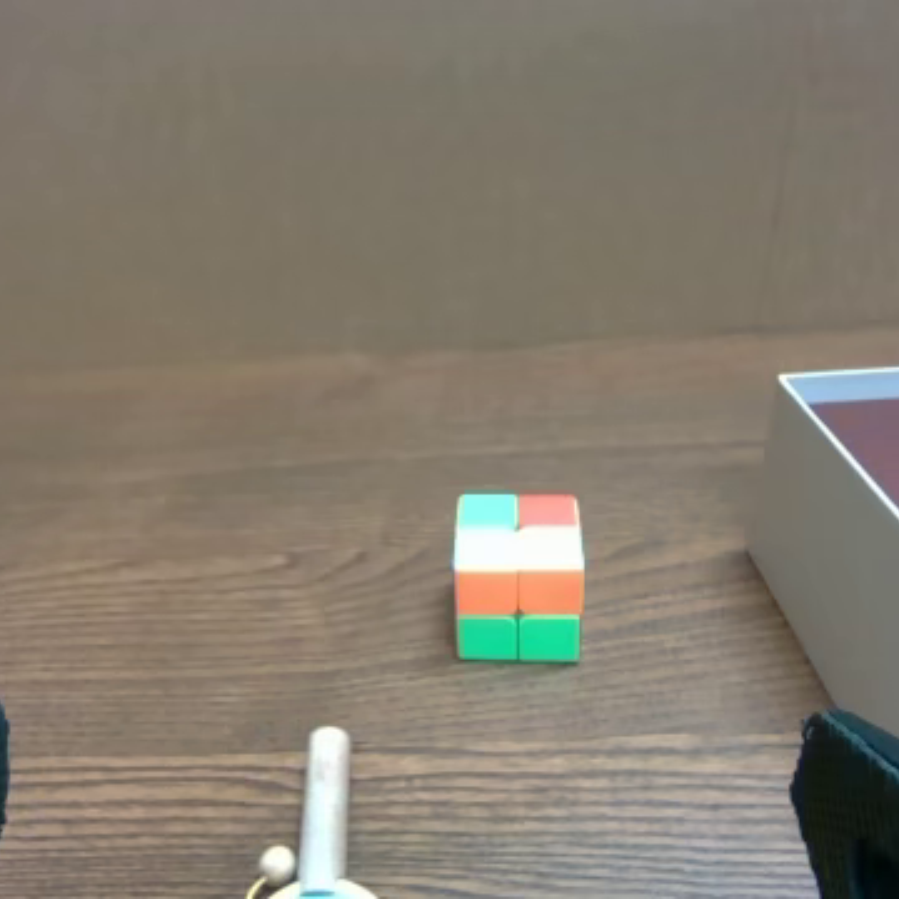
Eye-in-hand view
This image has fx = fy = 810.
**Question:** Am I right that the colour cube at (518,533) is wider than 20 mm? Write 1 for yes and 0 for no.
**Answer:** 1

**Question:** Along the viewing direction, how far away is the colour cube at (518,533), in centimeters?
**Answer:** 32.1 cm

